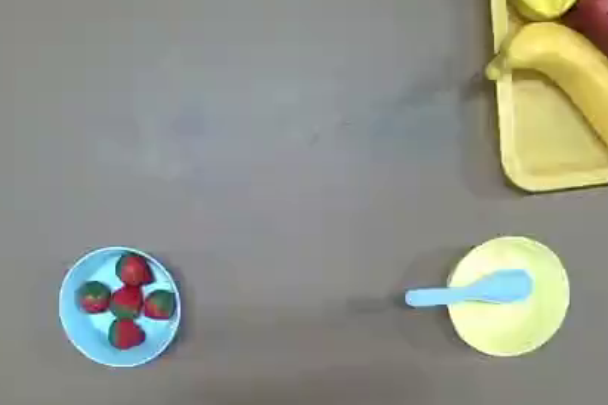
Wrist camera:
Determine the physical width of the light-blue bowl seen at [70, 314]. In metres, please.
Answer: 0.12 metres.
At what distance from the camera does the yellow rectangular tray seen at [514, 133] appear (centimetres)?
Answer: 55 centimetres.
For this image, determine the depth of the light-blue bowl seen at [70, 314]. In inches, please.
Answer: 22 inches.
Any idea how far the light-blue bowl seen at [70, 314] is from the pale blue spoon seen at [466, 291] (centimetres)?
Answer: 39 centimetres.
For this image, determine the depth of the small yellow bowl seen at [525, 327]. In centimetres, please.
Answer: 58 centimetres.
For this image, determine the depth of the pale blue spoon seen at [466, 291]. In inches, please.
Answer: 22 inches.
